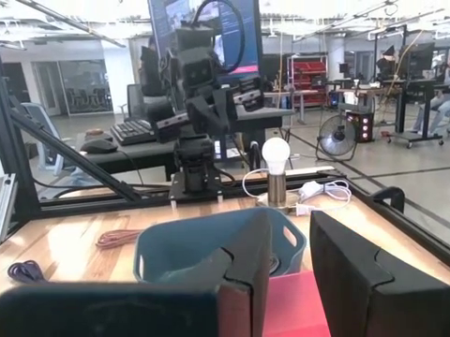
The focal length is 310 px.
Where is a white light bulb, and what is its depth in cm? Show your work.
Location: (277, 149)
Edge pixels: (276, 138), (276, 174)
Size in the image = 174 - 138 = 36 px
True size ≈ 7.5 cm
Distance from the camera = focal length * true size / size in the image = 310 * 7.5 / 36 = 64.6 cm
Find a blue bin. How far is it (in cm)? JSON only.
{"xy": [177, 242], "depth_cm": 45.0}
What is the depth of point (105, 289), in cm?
3.5
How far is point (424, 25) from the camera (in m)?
4.484
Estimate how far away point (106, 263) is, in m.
0.480
